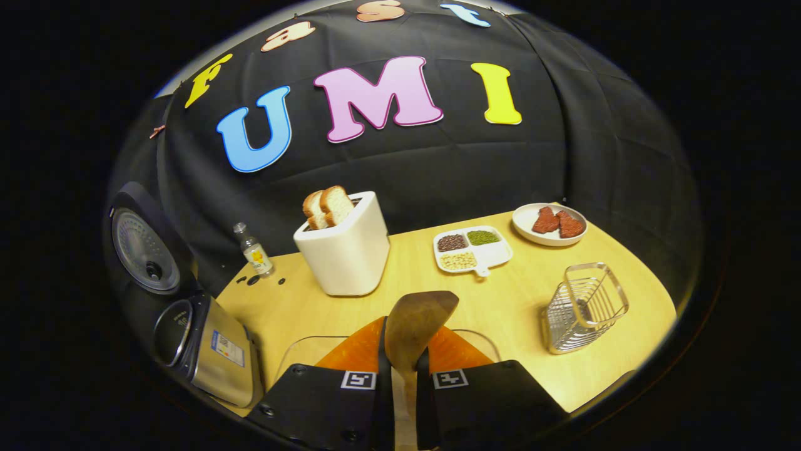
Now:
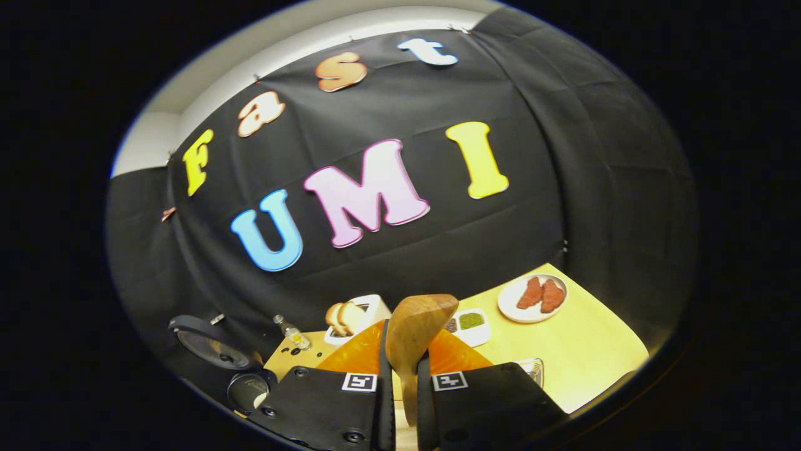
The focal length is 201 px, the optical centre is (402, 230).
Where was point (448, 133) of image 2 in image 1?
[472, 66]
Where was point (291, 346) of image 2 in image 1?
[250, 272]
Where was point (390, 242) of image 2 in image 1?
[394, 144]
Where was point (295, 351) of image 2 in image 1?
[253, 279]
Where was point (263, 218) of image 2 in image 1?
[256, 113]
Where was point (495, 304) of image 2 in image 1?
[508, 225]
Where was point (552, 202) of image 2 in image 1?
[559, 155]
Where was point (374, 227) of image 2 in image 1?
[380, 124]
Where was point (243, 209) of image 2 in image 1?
[236, 108]
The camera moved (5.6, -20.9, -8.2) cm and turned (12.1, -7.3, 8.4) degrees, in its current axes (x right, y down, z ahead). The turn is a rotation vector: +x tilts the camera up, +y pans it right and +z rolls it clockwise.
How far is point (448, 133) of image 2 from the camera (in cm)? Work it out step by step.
Match in image 1: (472, 66)
Lens distortion: too large to triangulate
Estimated depth ~ 62.6 cm
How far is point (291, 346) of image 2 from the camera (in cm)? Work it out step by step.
Match in image 1: (250, 272)
Lens distortion: too large to triangulate
Estimated depth ~ 63.9 cm
